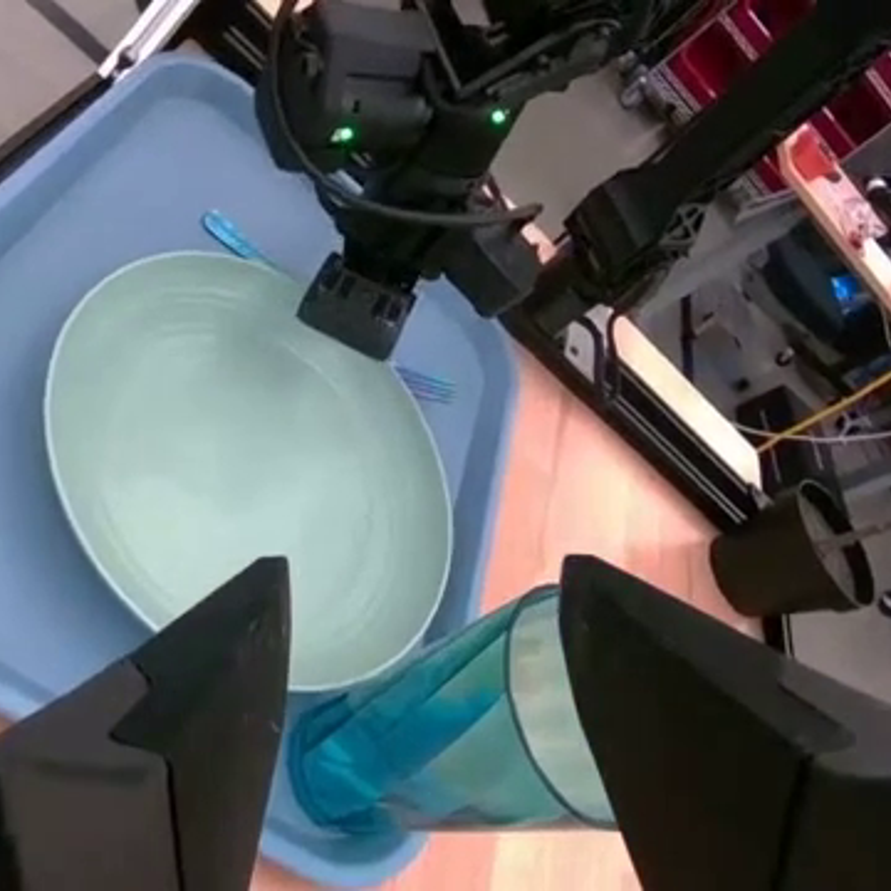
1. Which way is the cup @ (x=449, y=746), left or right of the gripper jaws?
right
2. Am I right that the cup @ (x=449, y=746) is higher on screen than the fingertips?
no
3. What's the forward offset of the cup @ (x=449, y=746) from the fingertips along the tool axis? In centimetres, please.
15.4
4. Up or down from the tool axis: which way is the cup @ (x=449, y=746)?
down
